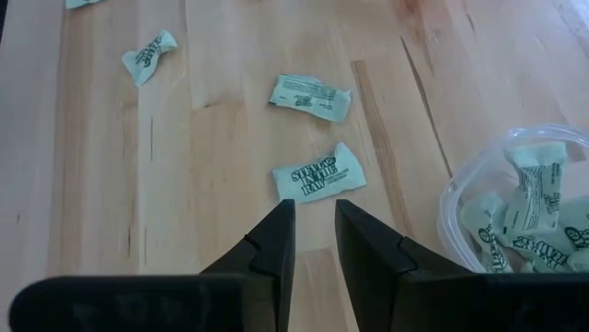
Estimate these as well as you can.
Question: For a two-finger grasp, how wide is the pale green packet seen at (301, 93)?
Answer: approx. 0.028 m

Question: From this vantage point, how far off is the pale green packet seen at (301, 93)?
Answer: approx. 0.228 m

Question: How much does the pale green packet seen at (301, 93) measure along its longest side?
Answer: approx. 0.058 m

